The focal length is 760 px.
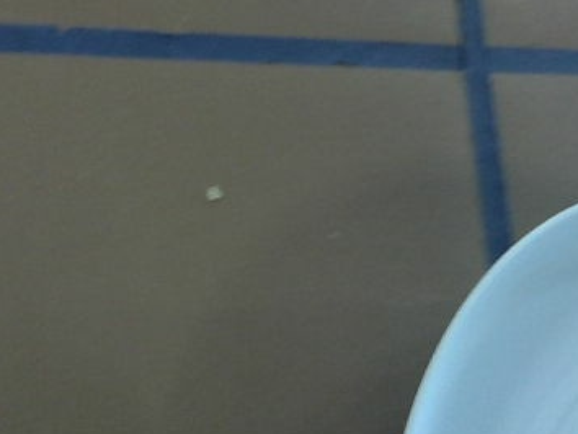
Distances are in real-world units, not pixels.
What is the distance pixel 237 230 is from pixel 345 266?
3.3 cm

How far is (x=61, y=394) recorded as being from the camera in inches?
7.99

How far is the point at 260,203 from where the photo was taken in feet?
0.741

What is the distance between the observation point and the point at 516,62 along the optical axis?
25.7 centimetres

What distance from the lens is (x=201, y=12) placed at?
24.1 cm

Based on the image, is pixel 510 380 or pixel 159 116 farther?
pixel 159 116

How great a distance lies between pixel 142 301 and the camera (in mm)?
213

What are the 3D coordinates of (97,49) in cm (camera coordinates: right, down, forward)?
(-5.8, -5.1, 23.2)

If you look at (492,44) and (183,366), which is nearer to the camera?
(183,366)

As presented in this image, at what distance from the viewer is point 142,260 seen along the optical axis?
8.49 inches

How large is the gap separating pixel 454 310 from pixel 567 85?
0.093m

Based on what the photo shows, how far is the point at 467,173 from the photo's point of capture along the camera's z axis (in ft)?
0.790

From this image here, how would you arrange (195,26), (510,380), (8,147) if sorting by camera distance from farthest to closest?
(195,26)
(8,147)
(510,380)

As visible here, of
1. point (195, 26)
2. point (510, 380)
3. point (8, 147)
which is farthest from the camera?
point (195, 26)

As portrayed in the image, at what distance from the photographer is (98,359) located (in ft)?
0.678

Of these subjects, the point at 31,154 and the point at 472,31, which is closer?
the point at 31,154

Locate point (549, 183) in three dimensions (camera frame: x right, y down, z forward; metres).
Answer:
(0.086, -0.011, 0.245)

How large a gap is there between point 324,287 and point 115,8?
0.354 ft

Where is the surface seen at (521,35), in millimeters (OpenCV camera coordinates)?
(82, -64, 261)

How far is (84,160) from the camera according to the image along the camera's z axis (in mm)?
221

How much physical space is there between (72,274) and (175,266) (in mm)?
27

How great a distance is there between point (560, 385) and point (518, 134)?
87mm

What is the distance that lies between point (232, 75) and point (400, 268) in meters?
0.079
